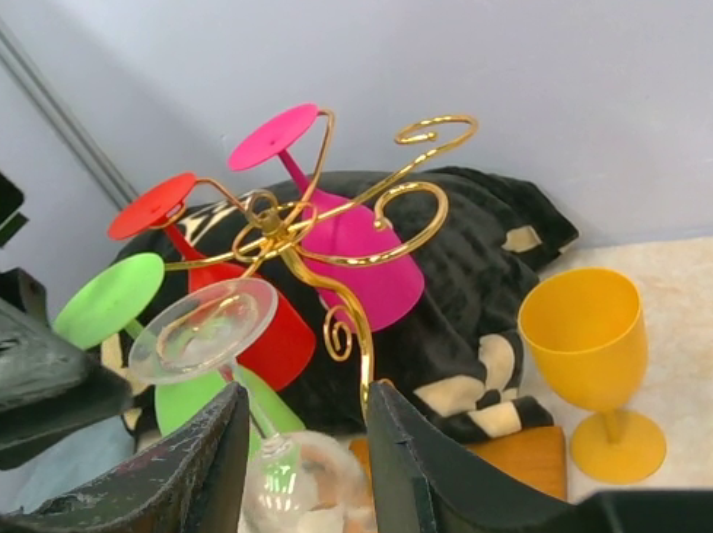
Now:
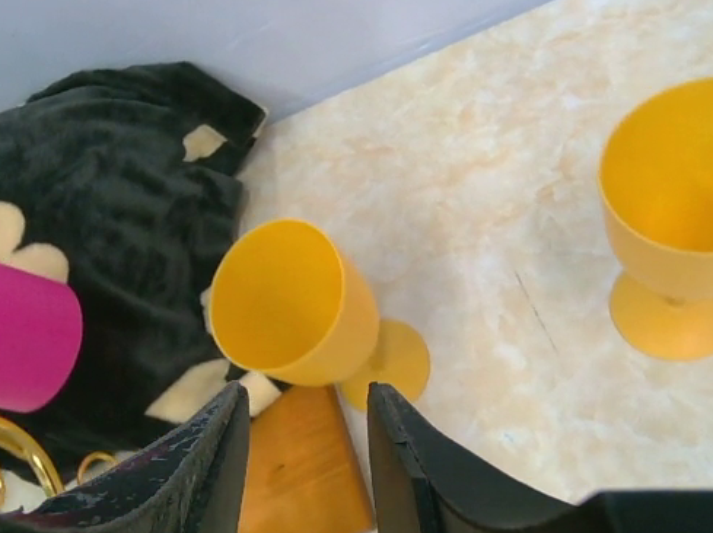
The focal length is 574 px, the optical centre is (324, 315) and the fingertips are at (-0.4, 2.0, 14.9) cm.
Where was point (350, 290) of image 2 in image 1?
[636, 329]
